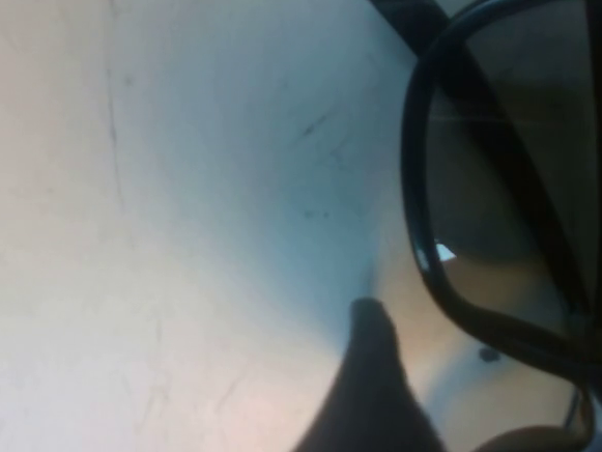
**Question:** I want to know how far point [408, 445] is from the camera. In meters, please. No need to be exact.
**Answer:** 0.08 m

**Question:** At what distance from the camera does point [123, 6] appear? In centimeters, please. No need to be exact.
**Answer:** 11 cm

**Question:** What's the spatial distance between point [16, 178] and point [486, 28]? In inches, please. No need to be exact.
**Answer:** 4 in

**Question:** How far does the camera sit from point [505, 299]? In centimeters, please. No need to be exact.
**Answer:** 13 cm

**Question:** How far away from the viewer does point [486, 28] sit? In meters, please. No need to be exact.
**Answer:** 0.11 m

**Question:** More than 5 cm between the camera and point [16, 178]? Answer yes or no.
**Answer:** yes

